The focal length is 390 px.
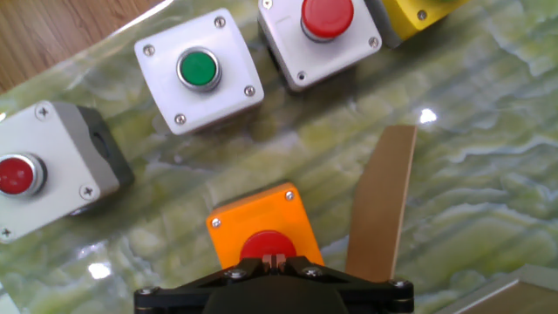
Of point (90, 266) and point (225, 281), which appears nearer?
point (225, 281)

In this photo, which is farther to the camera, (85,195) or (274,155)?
(274,155)

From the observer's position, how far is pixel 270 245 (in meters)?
0.271

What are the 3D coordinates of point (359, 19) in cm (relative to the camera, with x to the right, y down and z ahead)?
(5.6, -9.6, 28.4)

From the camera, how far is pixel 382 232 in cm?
28.2

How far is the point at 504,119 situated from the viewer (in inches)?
14.42

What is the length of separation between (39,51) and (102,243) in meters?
1.061

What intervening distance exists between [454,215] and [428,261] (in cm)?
4.9

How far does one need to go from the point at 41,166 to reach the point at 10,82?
113.5 centimetres

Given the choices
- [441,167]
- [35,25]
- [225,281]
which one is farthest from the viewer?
[35,25]

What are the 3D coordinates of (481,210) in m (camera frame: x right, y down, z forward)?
(0.186, 0.053, 0.368)

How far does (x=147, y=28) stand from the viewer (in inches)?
13.54

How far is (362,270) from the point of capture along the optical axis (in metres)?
0.287

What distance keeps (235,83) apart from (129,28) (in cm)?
13.3

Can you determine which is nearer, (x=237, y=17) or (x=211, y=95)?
(x=211, y=95)

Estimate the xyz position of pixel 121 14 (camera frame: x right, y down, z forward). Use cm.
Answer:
(-47.6, -41.3, 117.7)

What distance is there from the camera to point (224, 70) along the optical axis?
0.900ft

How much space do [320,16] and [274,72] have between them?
0.334 feet

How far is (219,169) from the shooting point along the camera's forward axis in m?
0.351

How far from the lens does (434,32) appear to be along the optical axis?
0.360 metres

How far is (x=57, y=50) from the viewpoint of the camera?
3.837ft

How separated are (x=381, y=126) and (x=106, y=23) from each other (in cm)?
108.1

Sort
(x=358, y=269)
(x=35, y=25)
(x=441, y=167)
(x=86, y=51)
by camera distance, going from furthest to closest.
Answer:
(x=35, y=25)
(x=441, y=167)
(x=86, y=51)
(x=358, y=269)
